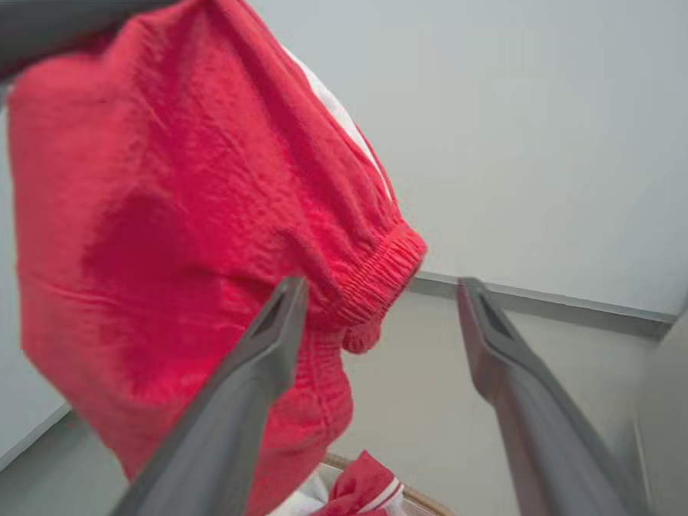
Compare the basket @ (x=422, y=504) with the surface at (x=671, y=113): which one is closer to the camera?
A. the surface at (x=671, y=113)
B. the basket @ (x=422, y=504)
B
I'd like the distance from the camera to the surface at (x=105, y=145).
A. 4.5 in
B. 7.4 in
A
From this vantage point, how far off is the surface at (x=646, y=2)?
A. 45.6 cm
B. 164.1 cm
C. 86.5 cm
A
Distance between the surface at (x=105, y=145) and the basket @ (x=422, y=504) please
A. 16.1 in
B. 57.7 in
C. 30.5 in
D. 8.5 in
A
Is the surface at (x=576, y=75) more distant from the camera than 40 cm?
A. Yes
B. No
A
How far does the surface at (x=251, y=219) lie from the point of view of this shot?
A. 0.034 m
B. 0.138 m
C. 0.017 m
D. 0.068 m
B
